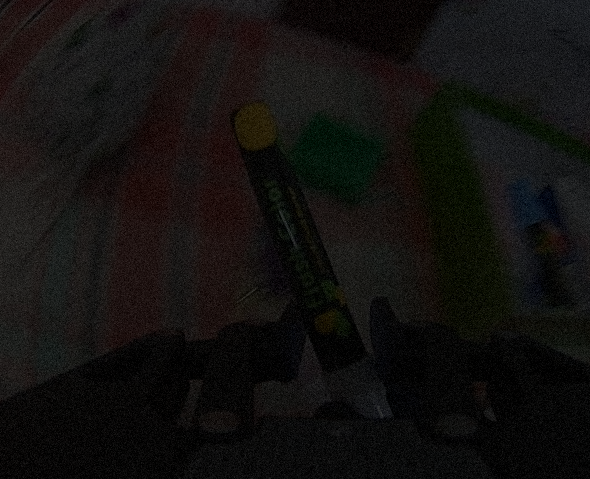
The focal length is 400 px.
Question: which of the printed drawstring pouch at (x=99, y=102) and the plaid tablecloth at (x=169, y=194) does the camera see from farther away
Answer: That would be the plaid tablecloth.

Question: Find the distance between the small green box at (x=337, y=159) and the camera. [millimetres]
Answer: 273 mm.

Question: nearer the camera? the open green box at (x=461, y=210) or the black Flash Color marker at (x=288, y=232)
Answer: The black Flash Color marker, I think.

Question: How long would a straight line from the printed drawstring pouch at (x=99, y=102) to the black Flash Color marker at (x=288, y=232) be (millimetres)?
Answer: 150 mm

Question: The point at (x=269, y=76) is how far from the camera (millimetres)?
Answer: Around 336 mm.

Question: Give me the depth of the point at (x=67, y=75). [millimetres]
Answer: Depth: 196 mm.

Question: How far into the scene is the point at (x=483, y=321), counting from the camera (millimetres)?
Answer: That's 216 mm.

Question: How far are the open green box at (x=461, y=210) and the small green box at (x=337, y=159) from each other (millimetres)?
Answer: That's roughly 93 mm.

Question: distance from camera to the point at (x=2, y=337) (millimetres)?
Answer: 163 mm from the camera.

